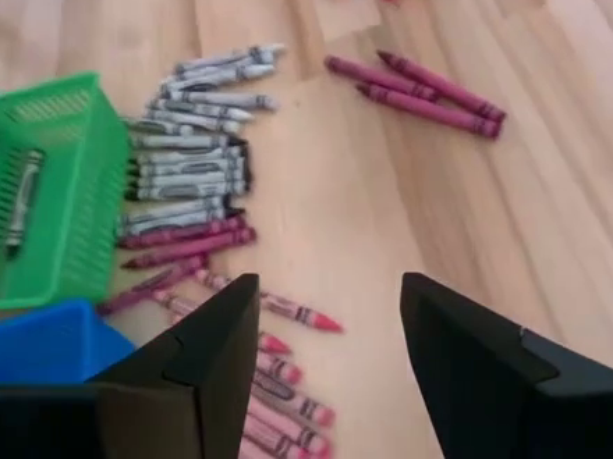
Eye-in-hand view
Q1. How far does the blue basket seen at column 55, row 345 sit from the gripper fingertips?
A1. 21.0 cm

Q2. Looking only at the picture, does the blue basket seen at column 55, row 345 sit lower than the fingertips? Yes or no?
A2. Yes

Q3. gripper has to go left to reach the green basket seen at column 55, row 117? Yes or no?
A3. Yes

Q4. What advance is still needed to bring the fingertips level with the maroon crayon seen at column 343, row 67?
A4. 21.6 cm

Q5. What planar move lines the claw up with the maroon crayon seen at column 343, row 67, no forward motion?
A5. Right 2.3 cm and up 4.0 cm

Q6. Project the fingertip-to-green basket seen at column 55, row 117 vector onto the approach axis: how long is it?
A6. 23.1 cm

